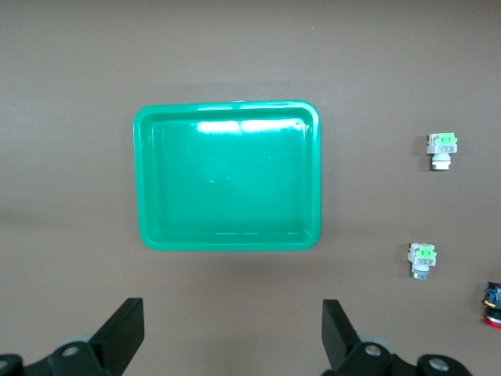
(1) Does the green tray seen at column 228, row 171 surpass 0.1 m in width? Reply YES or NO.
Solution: YES
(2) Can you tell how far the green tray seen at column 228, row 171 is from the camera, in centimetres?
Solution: approximately 56.3 cm
